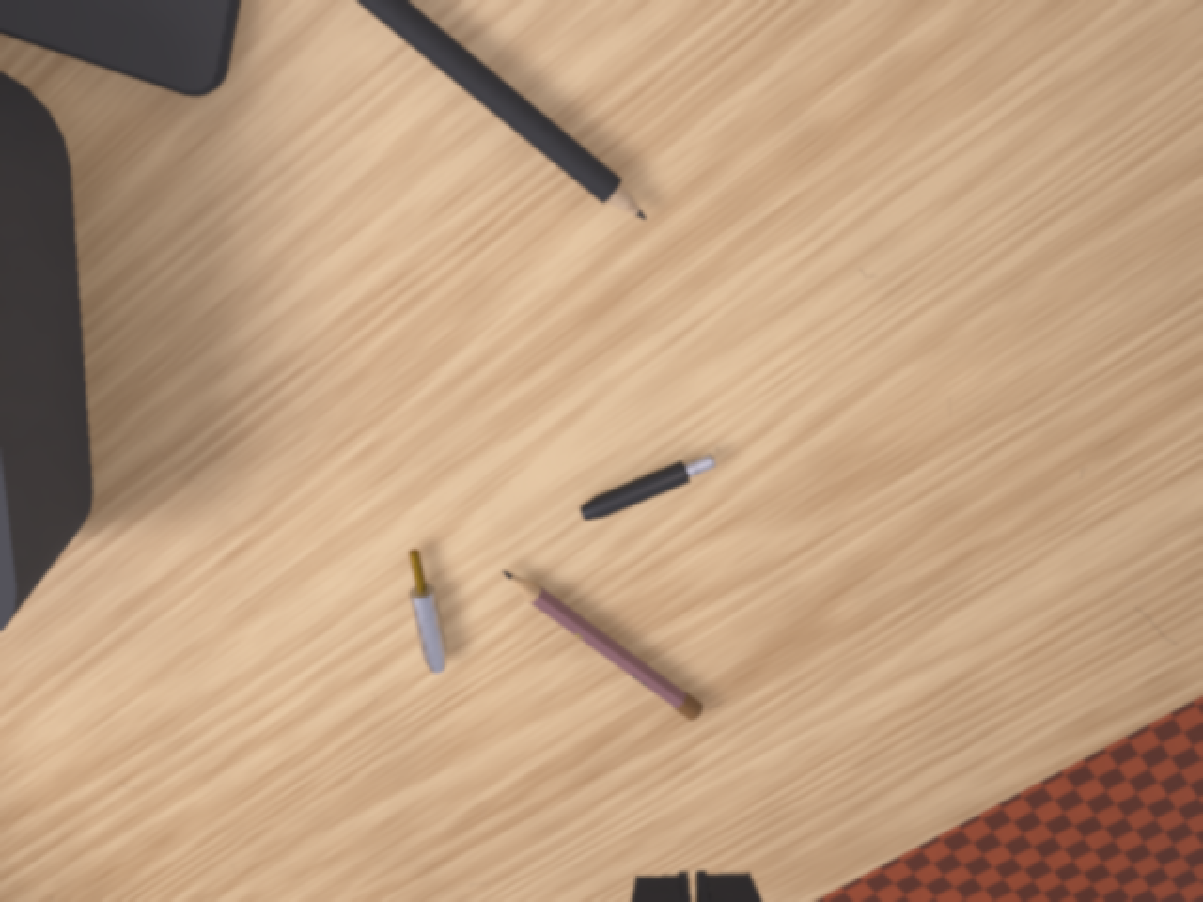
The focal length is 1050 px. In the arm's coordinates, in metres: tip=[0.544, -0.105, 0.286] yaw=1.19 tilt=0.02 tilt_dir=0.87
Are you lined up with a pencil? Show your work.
Pencil: at (608, 647)
Where the gripper would land: (603, 266)
Gap right in the image ≈ -0.002 m
Gap up in the image ≈ -0.152 m
Image right, in the arm's axes = (cos(yaw), sin(yaw)) = (cos(1.19), sin(1.19)) = (0.372, 0.928)
Image up, in the arm's axes = (-sin(yaw), cos(yaw)) = (-0.928, 0.372)
Move = gap right * image right + gap up * image up = -0.002 * (0.372, 0.928) + (-0.152) * (-0.928, 0.372) = (0.140, -0.058) m
Target = tip + move = (0.544, -0.105) + (0.140, -0.058) = (0.684, -0.163) m
Length of the move = sqrt(0.140^2 + (-0.058)^2) = 0.152 m
Lined up (within 0.02 m)? 0.152 >= 0.02, so no
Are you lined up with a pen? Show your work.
Pen: at (502, 100)
Where the gripper would land: (603, 266)
Gap right in the image ≈ -0.030 m
Gap up in the image ≈ 0.055 m
Image right, in the arm's axes = (cos(yaw), sin(yaw)) = (cos(1.19), sin(1.19)) = (0.372, 0.928)
Image up, in the arm's axes = (-sin(yaw), cos(yaw)) = (-0.928, 0.372)
Move = gap right * image right + gap up * image up = -0.030 * (0.372, 0.928) + 0.055 * (-0.928, 0.372) = (-0.062, -0.007) m
Target = tip + move = (0.544, -0.105) + (-0.062, -0.007) = (0.482, -0.112) m
Length of the move = sqrt((-0.062)^2 + (-0.007)^2) = 0.062 m
Lined up (within 0.02 m)? 0.062 >= 0.02, so no
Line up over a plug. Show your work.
Plug: at (645, 487)
Where the gripper would land: (603, 266)
Gap right in the image ≈ 0.013 m
Gap up in the image ≈ -0.080 m
Image right, in the arm's axes = (cos(yaw), sin(yaw)) = (cos(1.19), sin(1.19)) = (0.372, 0.928)
Image up, in the arm's axes = (-sin(yaw), cos(yaw)) = (-0.928, 0.372)
Move = gap right * image right + gap up * image up = 0.013 * (0.372, 0.928) + (-0.080) * (-0.928, 0.372) = (0.079, -0.018) m
Target = tip + move = (0.544, -0.105) + (0.079, -0.018) = (0.623, -0.123) m
Length of the move = sqrt(0.079^2 + (-0.018)^2) = 0.081 m
Lined up already (within 0.02 m)? 0.081 >= 0.02, so no
